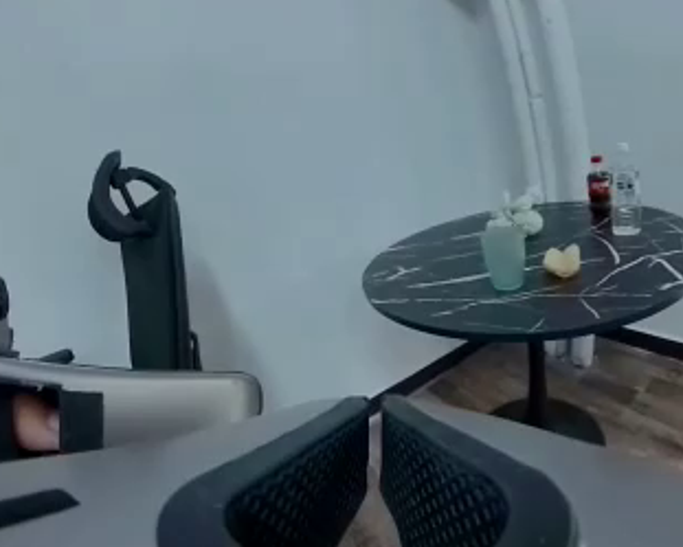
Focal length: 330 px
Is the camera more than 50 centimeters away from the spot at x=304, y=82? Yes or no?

yes

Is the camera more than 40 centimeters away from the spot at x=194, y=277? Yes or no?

yes

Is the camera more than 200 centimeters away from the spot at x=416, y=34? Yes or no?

no

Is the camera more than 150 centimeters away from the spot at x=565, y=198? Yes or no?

no

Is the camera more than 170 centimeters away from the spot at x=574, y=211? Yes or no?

no

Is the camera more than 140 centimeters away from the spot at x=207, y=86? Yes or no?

no

